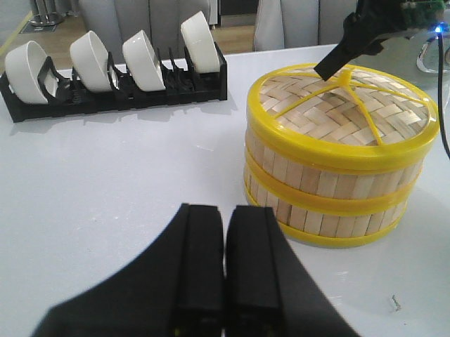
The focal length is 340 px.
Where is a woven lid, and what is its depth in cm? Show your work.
Location: (364, 119)
Endpoints: (247, 114), (436, 122)
Size in pixels = √((436 − 247)² + (122 − 114)²) = 189 px
Actual size ≈ 20.5 cm
Distance from the camera = focal length × actual size / size in pixels = 340 × 20.5 / 189 = 36.9 cm
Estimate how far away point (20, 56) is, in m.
0.60
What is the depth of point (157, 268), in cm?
7.7
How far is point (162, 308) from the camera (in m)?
0.07
